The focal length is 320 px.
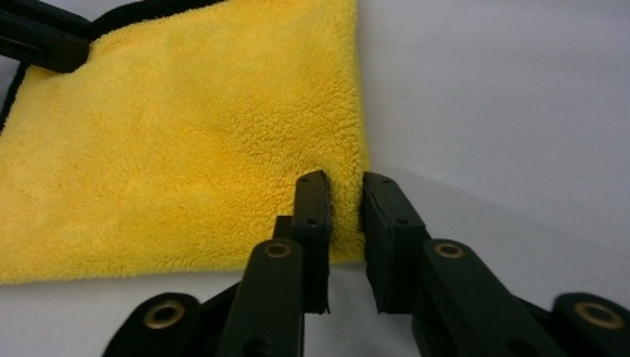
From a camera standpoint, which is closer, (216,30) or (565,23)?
(565,23)

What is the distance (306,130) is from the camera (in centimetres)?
11.9

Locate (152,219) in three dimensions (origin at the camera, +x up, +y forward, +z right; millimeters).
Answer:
(-16, 125, -63)

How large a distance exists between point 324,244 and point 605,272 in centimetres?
8.1

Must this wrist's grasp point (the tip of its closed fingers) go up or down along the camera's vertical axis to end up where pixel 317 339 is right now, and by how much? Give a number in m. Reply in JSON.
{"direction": "down", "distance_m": 0.045}

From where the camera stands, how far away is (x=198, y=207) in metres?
0.120

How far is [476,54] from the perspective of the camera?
13.2cm

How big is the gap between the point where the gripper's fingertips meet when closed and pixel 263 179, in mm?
29

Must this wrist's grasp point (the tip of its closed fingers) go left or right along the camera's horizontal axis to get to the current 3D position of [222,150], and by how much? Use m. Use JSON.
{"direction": "left", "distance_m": 0.047}

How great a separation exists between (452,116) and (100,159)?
0.541 feet

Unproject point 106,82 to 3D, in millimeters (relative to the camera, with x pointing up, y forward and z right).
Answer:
(52, 175, -114)

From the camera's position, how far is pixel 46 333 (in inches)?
5.16

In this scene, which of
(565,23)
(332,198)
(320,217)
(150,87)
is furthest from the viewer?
(150,87)

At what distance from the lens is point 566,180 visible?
10.2 cm

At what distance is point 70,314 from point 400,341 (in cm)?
13.1

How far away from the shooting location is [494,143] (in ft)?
0.373

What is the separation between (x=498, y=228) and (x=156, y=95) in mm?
162

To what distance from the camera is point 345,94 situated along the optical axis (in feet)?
0.382

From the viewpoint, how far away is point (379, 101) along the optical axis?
0.443 feet

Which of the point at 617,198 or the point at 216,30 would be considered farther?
the point at 216,30

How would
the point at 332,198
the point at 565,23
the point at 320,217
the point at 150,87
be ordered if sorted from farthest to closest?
the point at 150,87 > the point at 565,23 > the point at 332,198 > the point at 320,217

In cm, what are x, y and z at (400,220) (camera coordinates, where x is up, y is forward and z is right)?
(-1.0, 7.3, 2.0)

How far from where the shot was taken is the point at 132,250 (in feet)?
0.392

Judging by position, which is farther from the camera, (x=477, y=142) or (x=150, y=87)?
(x=150, y=87)

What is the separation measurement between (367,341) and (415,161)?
63 millimetres

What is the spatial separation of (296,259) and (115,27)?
20.0 cm

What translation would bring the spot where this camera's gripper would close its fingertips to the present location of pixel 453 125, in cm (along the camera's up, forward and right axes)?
(2.6, 0.9, 4.4)
